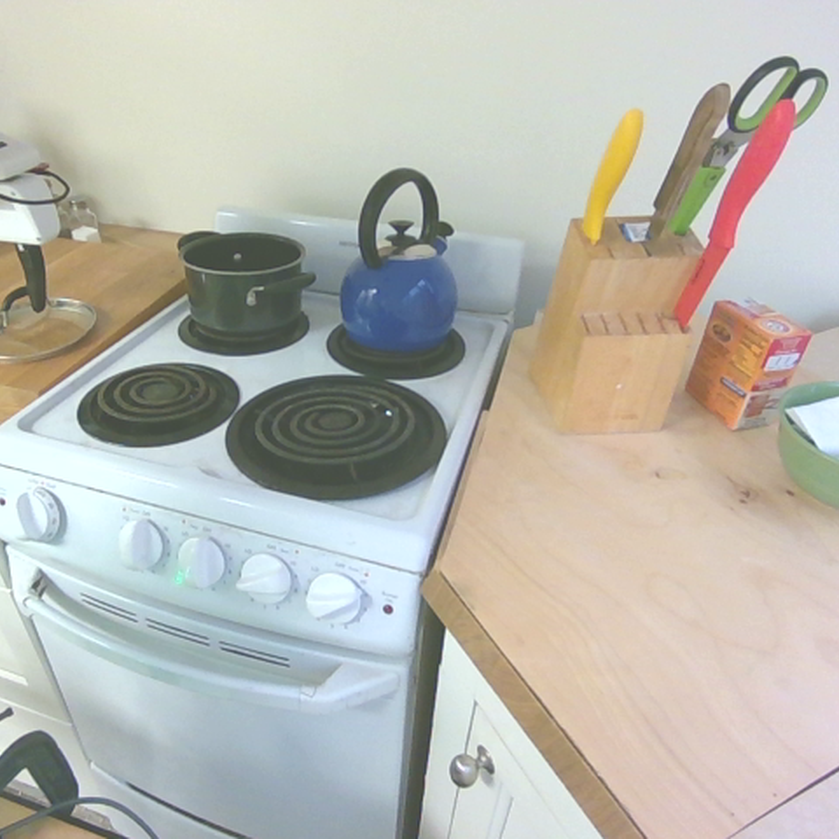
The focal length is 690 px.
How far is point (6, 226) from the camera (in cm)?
80.8
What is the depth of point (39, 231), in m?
0.79
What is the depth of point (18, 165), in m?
0.76
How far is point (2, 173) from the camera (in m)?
0.75
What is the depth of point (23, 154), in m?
0.77
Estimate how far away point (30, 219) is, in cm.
78.5
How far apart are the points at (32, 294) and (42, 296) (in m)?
0.02
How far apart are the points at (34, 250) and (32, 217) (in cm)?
6.5
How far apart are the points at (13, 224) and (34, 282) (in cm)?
7.9
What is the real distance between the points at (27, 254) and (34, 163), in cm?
10.7
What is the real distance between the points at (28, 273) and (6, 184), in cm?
11.6
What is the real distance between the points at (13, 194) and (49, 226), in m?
0.05
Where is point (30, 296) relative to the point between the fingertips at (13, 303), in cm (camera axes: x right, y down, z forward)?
3.8, -0.3, -3.4
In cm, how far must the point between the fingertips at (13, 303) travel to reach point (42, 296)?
5.1
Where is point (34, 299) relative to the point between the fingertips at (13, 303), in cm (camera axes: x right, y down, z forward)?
4.2, 0.1, -3.3
